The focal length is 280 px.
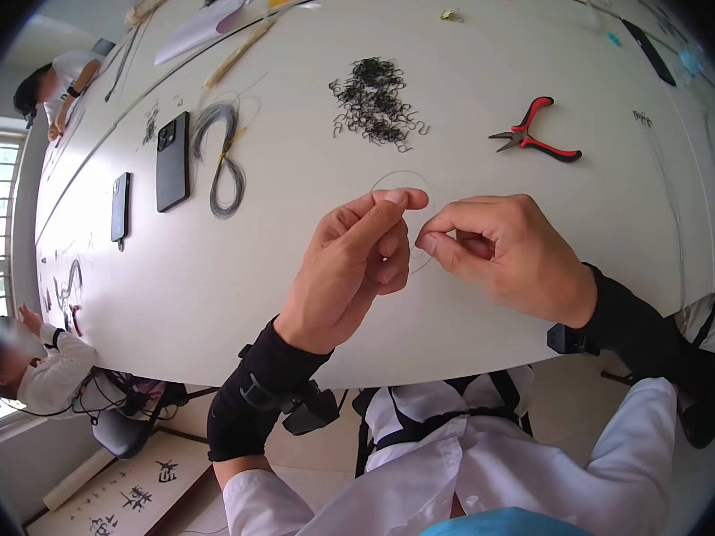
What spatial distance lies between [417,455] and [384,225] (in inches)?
10.92

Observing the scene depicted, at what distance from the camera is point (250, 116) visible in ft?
2.085

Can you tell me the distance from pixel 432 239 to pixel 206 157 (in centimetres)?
33.6

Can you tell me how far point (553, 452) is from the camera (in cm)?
19.9

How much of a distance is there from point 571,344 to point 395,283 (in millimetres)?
187

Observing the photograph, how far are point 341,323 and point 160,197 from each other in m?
0.366

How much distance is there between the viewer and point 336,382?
30.6 centimetres

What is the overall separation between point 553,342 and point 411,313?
6.40 inches

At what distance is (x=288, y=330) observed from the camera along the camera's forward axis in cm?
19.2

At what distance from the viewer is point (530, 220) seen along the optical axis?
142 millimetres

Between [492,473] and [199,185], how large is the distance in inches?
20.21

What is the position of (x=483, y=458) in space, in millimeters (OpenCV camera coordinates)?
(141, 208, 226)

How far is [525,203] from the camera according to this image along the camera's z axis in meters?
0.149

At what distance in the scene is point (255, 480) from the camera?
0.670 feet

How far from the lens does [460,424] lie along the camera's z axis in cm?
33.2

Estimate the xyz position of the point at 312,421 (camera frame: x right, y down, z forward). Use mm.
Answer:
(-41, 138, 217)

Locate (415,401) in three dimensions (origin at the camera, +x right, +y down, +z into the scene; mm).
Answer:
(101, 230, 428)

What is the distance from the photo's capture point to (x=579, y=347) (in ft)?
0.623
